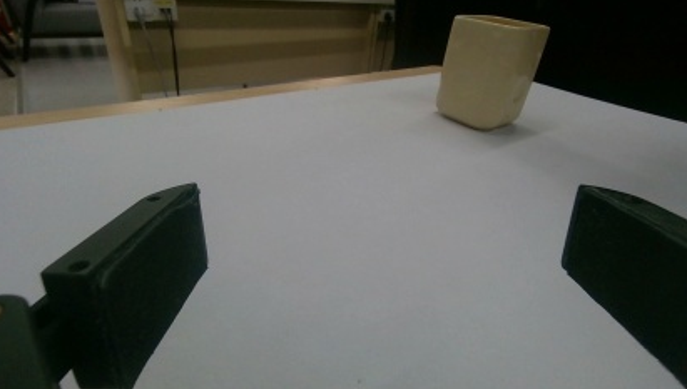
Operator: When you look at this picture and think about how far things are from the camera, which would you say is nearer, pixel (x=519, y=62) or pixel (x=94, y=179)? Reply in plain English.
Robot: Pixel (x=94, y=179).
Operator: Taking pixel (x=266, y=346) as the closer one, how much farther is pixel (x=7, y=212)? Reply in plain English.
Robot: It's 2.2 in deeper.
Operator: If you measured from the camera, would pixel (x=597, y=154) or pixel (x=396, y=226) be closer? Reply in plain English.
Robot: pixel (x=396, y=226)
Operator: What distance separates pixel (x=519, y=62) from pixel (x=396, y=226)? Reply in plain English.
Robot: It comes to 9.6 in.
